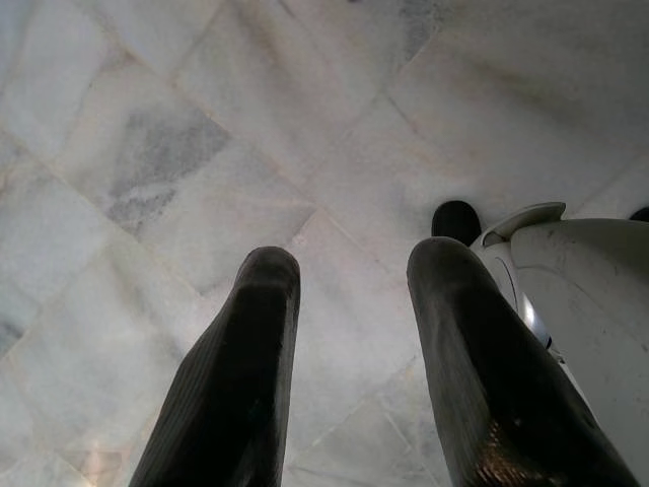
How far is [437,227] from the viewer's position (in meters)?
0.597

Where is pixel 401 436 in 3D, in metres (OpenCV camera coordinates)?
(0.118, 0.315, 0.668)

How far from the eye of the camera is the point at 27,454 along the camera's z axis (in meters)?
0.811

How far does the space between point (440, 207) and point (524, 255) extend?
0.373 m

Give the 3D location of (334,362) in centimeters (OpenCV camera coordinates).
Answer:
(1.0, 19.6, 67.3)

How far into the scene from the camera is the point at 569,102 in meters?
0.578

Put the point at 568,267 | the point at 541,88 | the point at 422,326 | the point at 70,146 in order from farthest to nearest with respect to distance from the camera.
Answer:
the point at 70,146 → the point at 541,88 → the point at 568,267 → the point at 422,326

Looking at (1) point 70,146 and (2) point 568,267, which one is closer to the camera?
(2) point 568,267

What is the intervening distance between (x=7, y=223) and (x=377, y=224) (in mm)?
678

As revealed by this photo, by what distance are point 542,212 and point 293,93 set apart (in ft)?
1.550

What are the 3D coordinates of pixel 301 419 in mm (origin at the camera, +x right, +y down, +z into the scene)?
(-45, 298, 695)

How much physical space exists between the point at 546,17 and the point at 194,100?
1.763ft

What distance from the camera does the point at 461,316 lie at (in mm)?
70

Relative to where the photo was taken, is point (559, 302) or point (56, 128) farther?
point (56, 128)

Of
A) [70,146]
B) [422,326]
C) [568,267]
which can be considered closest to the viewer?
[422,326]

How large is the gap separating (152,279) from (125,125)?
0.267 m

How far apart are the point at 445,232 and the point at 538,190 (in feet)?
0.494

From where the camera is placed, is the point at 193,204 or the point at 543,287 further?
the point at 193,204

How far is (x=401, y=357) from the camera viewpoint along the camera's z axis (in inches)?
25.66

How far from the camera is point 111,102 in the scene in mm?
696

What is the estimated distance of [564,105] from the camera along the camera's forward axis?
0.579 metres

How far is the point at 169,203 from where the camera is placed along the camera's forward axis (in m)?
0.694

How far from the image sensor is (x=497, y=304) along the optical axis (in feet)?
0.231
